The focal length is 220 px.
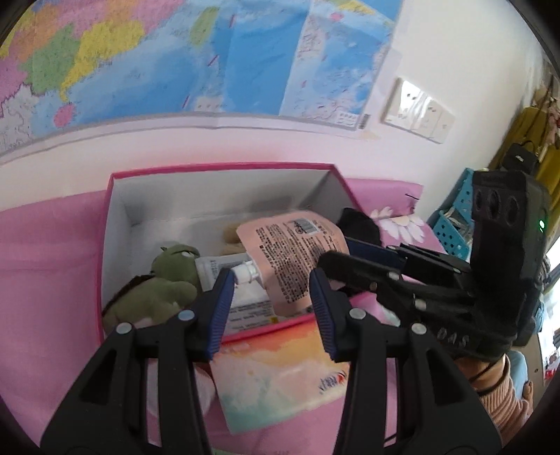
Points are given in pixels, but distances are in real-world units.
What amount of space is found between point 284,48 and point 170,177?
7.56 inches

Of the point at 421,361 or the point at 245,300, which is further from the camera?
the point at 245,300

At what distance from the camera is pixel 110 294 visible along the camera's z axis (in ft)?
0.46

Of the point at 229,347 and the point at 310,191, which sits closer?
the point at 229,347

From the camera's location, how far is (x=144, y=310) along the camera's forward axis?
131mm

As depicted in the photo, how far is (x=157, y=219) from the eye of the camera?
262 mm

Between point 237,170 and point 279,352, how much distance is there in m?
0.20

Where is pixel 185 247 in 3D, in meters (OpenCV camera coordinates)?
(-0.089, 0.027, 0.209)

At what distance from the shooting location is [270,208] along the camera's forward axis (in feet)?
1.04

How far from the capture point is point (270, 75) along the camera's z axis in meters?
0.20

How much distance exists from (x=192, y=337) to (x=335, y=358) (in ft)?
0.18

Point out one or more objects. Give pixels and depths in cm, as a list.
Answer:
- tissue pack (280, 378): 14.6 cm
- pink box (224, 168): 23.3 cm
- green plush (165, 284): 15.9 cm

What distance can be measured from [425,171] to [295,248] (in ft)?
1.69

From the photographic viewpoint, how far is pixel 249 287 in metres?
0.20

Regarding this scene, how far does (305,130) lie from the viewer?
0.28 m

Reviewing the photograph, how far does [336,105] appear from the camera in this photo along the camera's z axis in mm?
257

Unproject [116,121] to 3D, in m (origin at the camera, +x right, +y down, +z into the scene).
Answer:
(-0.176, -0.113, 0.177)
